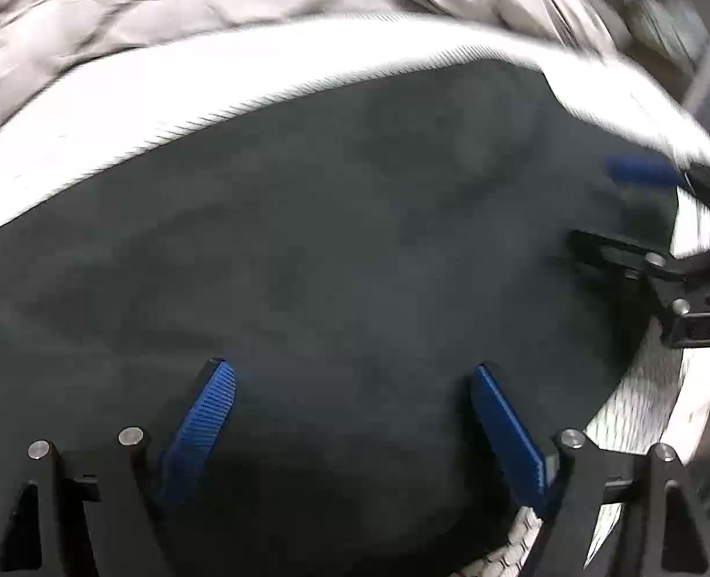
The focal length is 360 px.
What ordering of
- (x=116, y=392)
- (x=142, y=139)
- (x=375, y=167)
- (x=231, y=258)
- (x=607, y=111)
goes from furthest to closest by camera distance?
(x=607, y=111) → (x=142, y=139) → (x=375, y=167) → (x=231, y=258) → (x=116, y=392)

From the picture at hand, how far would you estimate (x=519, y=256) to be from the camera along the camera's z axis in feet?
0.60

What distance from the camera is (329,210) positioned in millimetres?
186

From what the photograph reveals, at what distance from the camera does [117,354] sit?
0.14 meters

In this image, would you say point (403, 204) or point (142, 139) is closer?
point (403, 204)

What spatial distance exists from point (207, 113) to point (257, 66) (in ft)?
0.37

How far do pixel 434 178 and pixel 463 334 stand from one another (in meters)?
0.10

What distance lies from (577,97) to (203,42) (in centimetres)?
55.9

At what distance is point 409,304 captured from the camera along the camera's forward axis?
16.4 cm

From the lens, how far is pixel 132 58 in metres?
0.36

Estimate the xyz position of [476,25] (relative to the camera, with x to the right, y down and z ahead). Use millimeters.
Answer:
(241, -509, 525)

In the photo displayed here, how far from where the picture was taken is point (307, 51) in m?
0.37

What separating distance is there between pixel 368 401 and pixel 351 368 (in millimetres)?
16

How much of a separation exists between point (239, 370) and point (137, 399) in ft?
0.16

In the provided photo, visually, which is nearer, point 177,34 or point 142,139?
point 142,139

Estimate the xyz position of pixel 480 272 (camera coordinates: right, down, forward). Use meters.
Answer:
(0.065, -0.008, 0.176)

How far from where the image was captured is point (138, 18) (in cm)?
35.9

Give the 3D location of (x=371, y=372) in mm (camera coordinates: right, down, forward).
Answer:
(7, 35, 147)

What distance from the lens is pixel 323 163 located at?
205 mm

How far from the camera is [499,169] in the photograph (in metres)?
0.22

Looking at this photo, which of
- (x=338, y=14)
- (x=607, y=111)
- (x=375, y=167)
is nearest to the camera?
(x=375, y=167)

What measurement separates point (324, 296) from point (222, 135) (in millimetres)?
135
